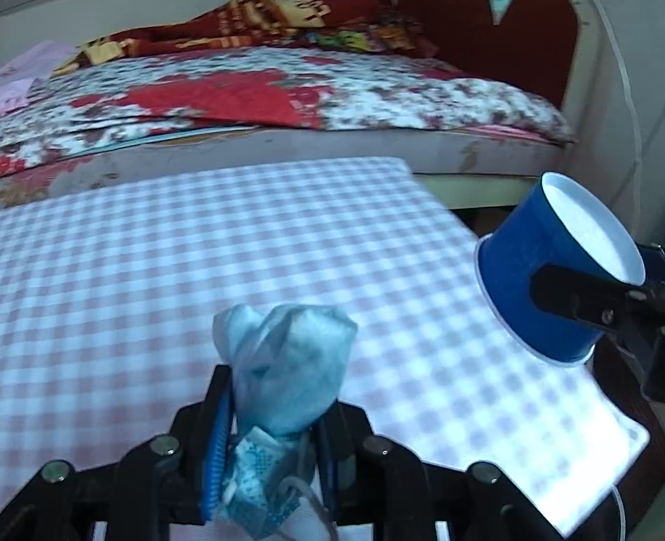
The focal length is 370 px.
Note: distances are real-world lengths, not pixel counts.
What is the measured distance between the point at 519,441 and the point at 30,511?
10.87 inches

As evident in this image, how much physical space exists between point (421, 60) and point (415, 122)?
819mm

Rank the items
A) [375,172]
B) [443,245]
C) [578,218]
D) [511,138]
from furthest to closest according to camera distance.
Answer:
1. [511,138]
2. [375,172]
3. [443,245]
4. [578,218]

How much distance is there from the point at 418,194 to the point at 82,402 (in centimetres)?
44.4

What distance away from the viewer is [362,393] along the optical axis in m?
0.241

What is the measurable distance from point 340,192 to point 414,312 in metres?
0.204

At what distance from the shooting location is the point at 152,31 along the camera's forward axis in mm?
1121

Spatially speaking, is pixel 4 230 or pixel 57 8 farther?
pixel 57 8

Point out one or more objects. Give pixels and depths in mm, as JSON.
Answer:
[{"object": "crumpled blue face mask", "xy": [286, 367], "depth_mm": 95}, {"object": "checked table", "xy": [42, 296], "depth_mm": 258}]

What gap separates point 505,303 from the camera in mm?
140

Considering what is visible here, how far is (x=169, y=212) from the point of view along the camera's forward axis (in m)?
0.380

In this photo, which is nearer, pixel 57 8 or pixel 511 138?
pixel 511 138

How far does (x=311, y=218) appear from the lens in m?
0.396

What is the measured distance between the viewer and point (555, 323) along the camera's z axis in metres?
0.132

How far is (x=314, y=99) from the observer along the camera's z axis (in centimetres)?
55.8

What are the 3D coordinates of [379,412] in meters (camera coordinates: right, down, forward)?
(0.034, 0.094, 0.231)

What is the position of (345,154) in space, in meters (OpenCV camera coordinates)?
(0.027, -0.197, 0.602)

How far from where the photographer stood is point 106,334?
244 millimetres
